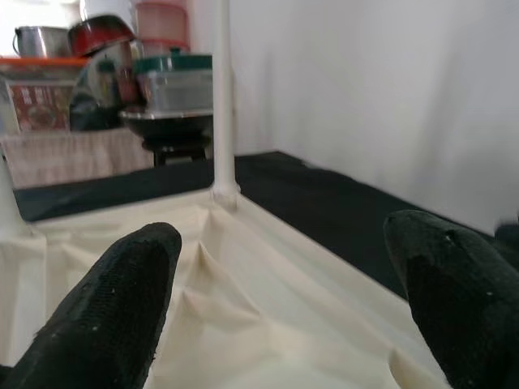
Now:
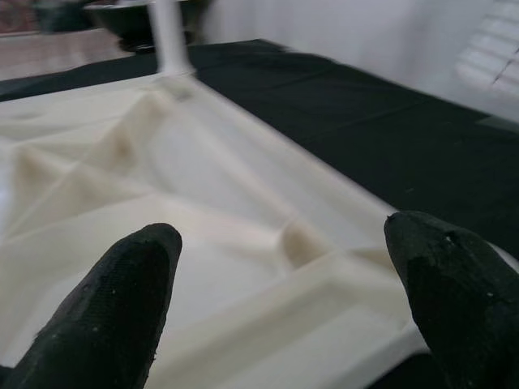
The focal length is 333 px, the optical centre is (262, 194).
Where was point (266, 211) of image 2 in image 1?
[356, 335]
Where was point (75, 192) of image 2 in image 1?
[190, 313]
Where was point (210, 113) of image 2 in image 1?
[270, 232]
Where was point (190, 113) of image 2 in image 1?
[252, 231]
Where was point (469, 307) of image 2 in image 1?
on the gripper
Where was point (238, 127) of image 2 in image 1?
[302, 249]
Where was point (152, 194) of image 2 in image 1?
[263, 319]
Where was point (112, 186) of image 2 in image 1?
[219, 308]
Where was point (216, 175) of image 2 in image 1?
[300, 298]
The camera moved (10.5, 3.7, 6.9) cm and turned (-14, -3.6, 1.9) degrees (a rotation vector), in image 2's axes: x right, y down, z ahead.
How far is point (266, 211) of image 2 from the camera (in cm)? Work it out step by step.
Match in image 1: (356, 335)
Lens distortion: small
With the camera's turn undone = (356, 335) rotated by (14, 3.6, -1.9) degrees = (375, 245)
Disparity in x = 375 - 266 = 109 px
Pixels from centre = 375 - 262 = 113 px
Depth = (focal length · move right - pixels from centre · move ahead) / disparity = (333 · 10.5 - 113 · 6.9) / 109 = (3496.5 - 779.7) / 109 = 2716.8 / 109 = 24.9 cm
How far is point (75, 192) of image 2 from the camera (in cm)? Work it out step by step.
Match in image 1: (190, 313)
Lens distortion: small
With the camera's turn undone = (190, 313) rotated by (14, 3.6, -1.9) degrees = (217, 228)
Disparity in x = 217 - 75 = 142 px
Pixels from centre = 217 - 262 = -45 px
Depth = (focal length · move right - pixels from centre · move ahead) / disparity = (333 · 10.5 - (-45) · 6.9) / 142 = (3496.5 - (-310.5)) / 142 = 3807 / 142 = 26.8 cm
